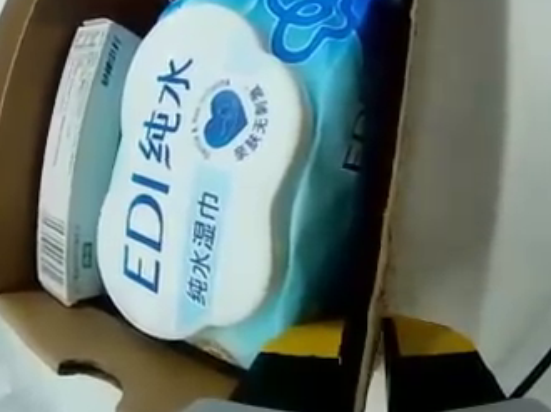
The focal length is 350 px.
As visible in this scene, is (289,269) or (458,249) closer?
(289,269)

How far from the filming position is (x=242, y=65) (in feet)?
0.31

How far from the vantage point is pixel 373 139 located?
105 mm

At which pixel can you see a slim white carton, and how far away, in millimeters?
[74,159], 121 millimeters

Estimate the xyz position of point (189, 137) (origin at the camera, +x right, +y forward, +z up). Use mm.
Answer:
(-26, 100, 19)

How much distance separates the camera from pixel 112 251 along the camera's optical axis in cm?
11.5

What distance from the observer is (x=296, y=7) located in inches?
3.87

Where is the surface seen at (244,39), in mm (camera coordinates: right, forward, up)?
(-11, 94, 47)

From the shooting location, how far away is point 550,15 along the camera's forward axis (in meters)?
0.10

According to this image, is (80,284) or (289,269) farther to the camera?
(80,284)

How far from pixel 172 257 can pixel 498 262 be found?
0.385 feet

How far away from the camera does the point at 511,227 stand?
0.12 metres

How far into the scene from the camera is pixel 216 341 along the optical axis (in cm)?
10.5

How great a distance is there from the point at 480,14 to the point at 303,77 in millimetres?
95

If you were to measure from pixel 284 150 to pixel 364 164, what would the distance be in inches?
1.17

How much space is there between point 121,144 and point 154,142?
19 millimetres

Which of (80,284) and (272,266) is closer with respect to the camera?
(272,266)

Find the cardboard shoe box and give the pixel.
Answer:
(57, 9)

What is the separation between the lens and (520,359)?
111mm
